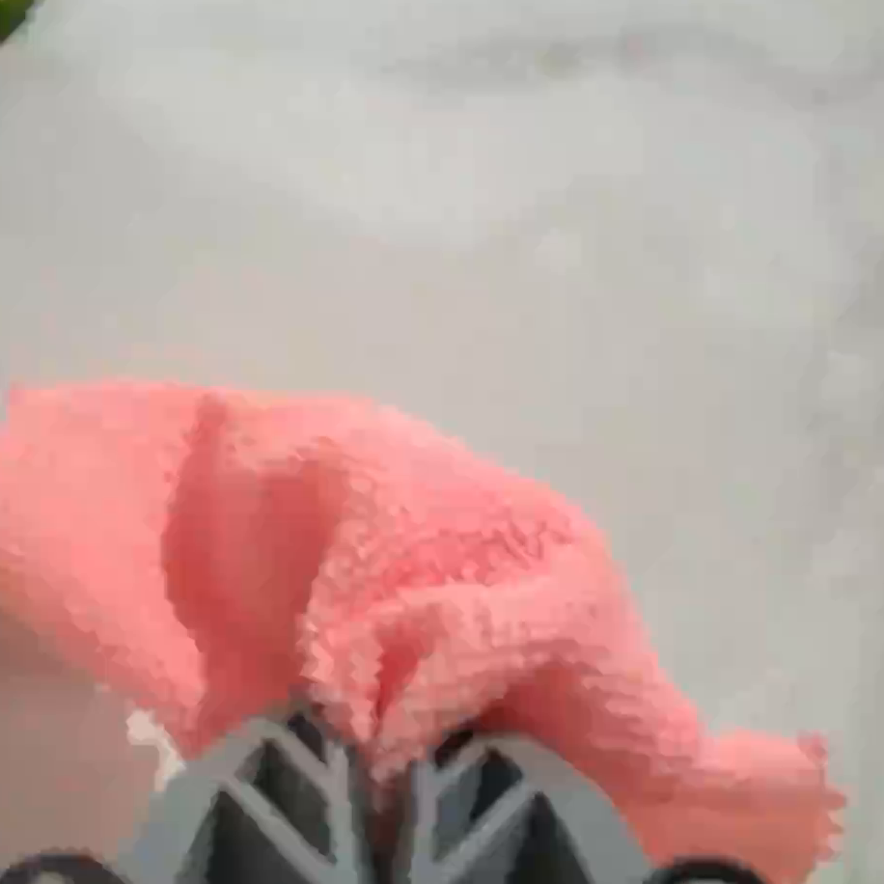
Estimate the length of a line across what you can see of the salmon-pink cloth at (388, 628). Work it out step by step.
Real span ≈ 4.0 cm
Edges: (361, 751), (434, 430)
Apparent span = √((434 - 361)² + (751 - 430)²) = 329 px
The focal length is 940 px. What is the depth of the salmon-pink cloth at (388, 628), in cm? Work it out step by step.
Distance from the camera = focal length × real span / apparent span = 940 × 4.0 / 329 = 11.4 cm
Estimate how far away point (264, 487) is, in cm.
11.6
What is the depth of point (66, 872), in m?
0.075
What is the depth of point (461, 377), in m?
0.247
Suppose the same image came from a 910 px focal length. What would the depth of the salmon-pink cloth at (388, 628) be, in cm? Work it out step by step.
Distance from the camera = focal length × real span / apparent span = 910 × 4.0 / 329 = 11.1 cm
